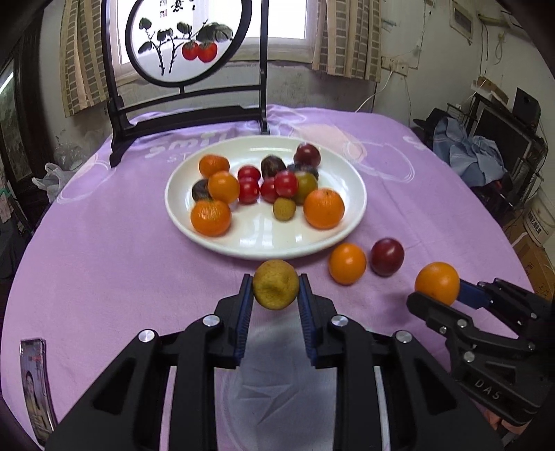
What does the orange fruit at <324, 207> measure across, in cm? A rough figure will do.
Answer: ~4 cm
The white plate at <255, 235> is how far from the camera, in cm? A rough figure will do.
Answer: ~23 cm
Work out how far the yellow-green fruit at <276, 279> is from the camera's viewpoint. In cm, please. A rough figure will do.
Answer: ~10 cm
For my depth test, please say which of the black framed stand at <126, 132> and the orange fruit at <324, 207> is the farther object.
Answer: The black framed stand
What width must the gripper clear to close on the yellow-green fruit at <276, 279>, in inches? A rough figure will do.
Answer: ~1 in
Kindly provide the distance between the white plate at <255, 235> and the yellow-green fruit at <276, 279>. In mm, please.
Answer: ~127 mm
